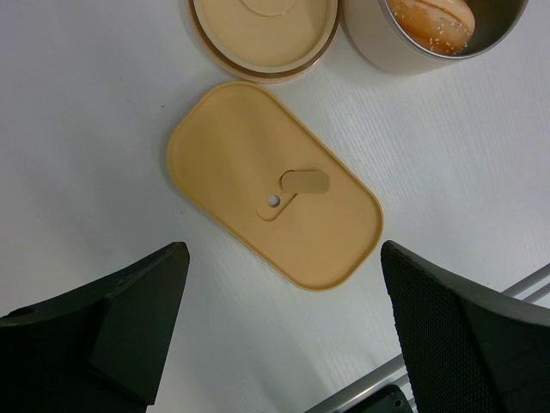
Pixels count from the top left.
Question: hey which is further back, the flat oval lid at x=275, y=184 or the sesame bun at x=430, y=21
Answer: My answer is the flat oval lid.

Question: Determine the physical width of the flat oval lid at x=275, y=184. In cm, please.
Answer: Just about 10.3 cm.

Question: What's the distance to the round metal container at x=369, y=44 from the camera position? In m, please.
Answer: The camera is 0.248 m from the round metal container at x=369, y=44.

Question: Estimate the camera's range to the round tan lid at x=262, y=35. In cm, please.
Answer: That's 24.7 cm.

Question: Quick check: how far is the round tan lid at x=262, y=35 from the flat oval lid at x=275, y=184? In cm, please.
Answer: My estimate is 11.2 cm.

